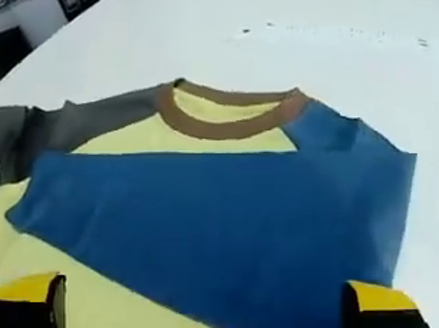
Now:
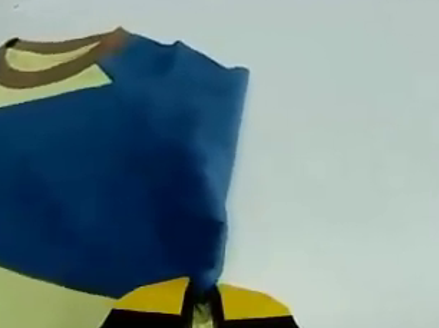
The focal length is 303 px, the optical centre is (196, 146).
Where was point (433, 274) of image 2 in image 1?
out of view
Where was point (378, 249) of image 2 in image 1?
out of view
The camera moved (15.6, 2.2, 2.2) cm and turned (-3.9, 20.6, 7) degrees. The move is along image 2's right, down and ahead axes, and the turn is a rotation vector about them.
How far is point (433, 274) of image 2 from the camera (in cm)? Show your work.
Match in image 1: out of view, so can't triangulate
Estimated depth ~ 11.1 cm
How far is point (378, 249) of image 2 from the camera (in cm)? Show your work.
Match in image 1: out of view, so can't triangulate
Estimated depth ~ 12.4 cm
